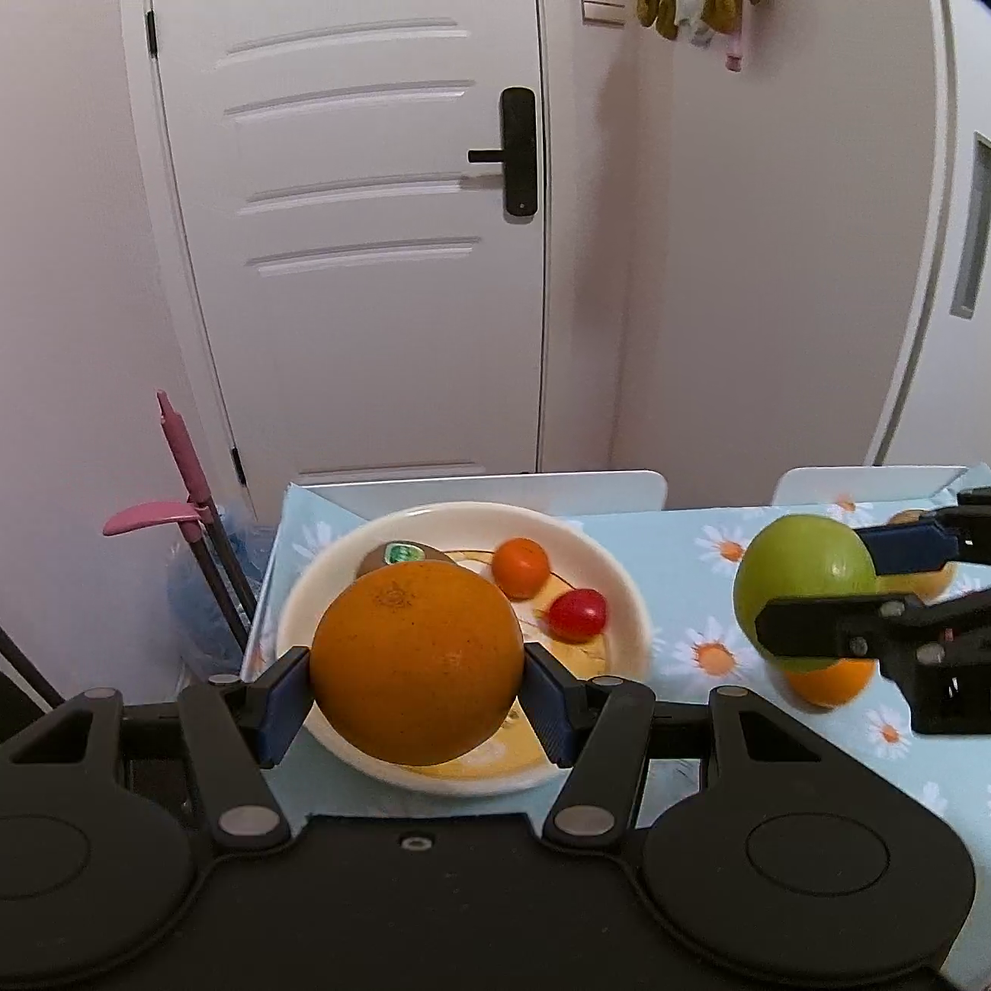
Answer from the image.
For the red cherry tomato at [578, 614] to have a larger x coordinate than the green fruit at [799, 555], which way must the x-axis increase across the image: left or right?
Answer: left
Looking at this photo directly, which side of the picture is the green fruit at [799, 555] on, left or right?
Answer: right
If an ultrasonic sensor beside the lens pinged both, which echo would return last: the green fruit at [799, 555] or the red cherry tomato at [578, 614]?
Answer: the red cherry tomato
